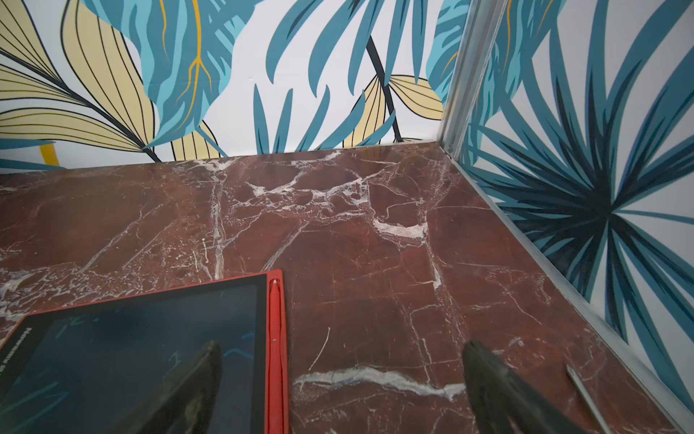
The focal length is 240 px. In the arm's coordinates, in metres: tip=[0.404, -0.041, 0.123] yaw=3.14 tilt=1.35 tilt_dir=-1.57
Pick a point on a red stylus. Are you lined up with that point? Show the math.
Red stylus: pixel (274, 338)
Going straight down, the gripper lands at: (342, 428)
Gap right in the picture: about -0.056 m
Gap up in the picture: about 0.053 m
Picture right, in the arm's axes = (cos(yaw), sin(yaw)) = (cos(3.14), sin(3.14)) = (-1.000, 0.002)
Picture up, in the arm's axes = (-sin(yaw), cos(yaw)) = (-0.002, -1.000)
Move = gap right * picture right + gap up * picture up = -0.056 * (-1.000, 0.002) + 0.053 * (-0.002, -1.000) = (0.056, -0.053) m
New position = tip + move = (0.404, -0.041) + (0.056, -0.053) = (0.460, -0.094) m
Length of the move = sqrt(0.056^2 + (-0.053)^2) = 0.077 m
Lined up (within 0.02 m)? 0.077 >= 0.02, so no
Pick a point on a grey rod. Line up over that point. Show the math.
Grey rod: pixel (587, 398)
Going straight down, the gripper lands at: (342, 428)
Gap right in the picture: about 0.173 m
Gap up in the picture: about 0.016 m
Picture right, in the arm's axes = (cos(yaw), sin(yaw)) = (cos(3.14), sin(3.14)) = (-1.000, 0.002)
Picture up, in the arm's axes = (-sin(yaw), cos(yaw)) = (-0.002, -1.000)
Move = gap right * picture right + gap up * picture up = 0.173 * (-1.000, 0.002) + 0.016 * (-0.002, -1.000) = (-0.173, -0.016) m
New position = tip + move = (0.404, -0.041) + (-0.173, -0.016) = (0.231, -0.057) m
Length of the move = sqrt((-0.173)^2 + (-0.016)^2) = 0.174 m
Lined up already (within 0.02 m)? 0.174 >= 0.02, so no
